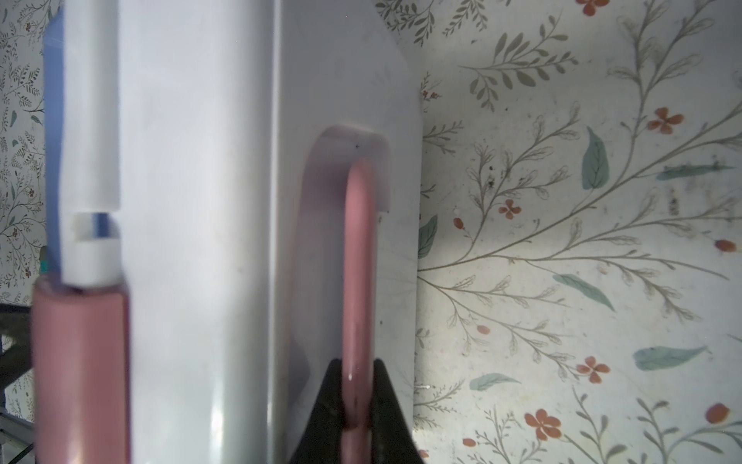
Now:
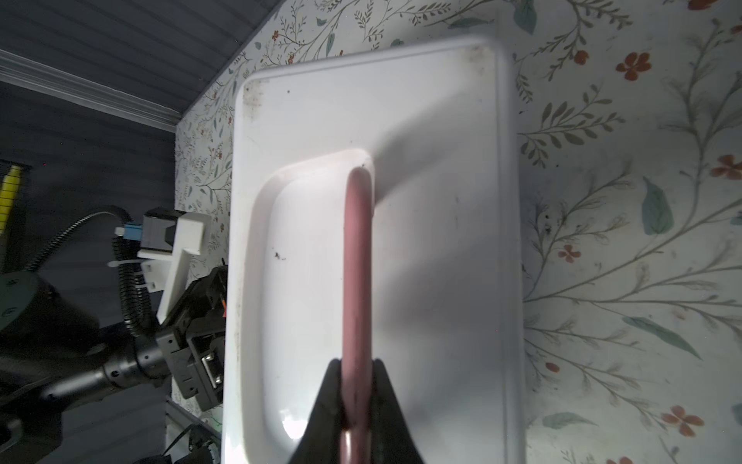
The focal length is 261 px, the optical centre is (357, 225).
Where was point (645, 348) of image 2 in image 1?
[569, 304]
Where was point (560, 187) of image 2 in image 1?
[507, 134]
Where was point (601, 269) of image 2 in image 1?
[539, 225]
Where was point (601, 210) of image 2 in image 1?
[545, 161]
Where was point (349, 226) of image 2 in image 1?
moved
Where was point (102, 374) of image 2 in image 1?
out of view
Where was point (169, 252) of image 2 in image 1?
out of view
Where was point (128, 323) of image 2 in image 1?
out of view
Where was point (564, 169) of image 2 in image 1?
[513, 113]
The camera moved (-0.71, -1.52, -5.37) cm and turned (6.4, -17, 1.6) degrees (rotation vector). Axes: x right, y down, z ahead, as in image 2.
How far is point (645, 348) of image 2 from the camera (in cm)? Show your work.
Match in image 1: (569, 304)
Lens distortion: small, but non-square pixels can throw off triangulation
Estimated depth ≈ 16.4 cm
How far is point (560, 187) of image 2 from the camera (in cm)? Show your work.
Match in image 1: (507, 134)
Lens distortion: small
Corrected for the turn = (507, 134) rotated by (-6.4, 17, -1.6) degrees = (623, 141)
Disparity in x = 623 - 560 = 63 px
Pixels from centre = 623 - 357 = 266 px
Depth = (focal length · move right - pixels from centre · move ahead) / disparity = (261 · (-0.71) - 266 · (-5.37)) / 63 = (-185.31 - (-1428.42)) / 63 = 1243.11 / 63 = 19.7 cm
